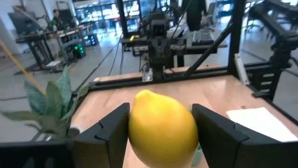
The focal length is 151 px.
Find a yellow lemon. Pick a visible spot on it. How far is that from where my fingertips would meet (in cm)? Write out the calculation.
Where the fingertips would meet: pixel (164, 112), depth ≈ 11.0 cm
Yellow lemon: pixel (162, 126), depth ≈ 8.3 cm
Ahead = object depth − fingertip depth = 8.3 − 11.0 = -2.7 cm
Right of the fingertips ≈ -0.3 cm
Down from the fingertips ≈ 0.3 cm
Distance = √(ahead² + right² + down²) = √((-2.7)² + (-0.3)² + 0.3²) = 2.7 cm
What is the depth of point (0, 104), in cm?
251.0
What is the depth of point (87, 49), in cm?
541.6
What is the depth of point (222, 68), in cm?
77.8
